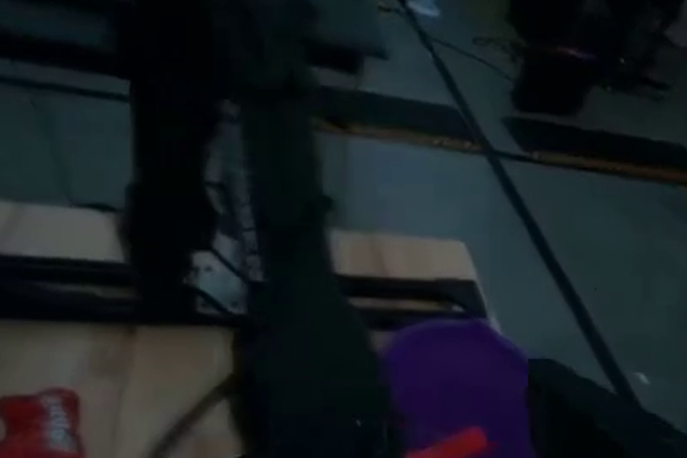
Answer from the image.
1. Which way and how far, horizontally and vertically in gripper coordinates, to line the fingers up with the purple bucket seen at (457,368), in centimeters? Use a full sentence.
The sideways and vertical offset from the gripper's axis to the purple bucket seen at (457,368) is 3.4 centimeters to the right and 20.7 centimeters down.
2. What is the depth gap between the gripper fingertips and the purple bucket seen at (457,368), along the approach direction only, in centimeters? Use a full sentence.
The along-axis distance from the fingertips to the purple bucket seen at (457,368) works out to 38.0 centimeters.
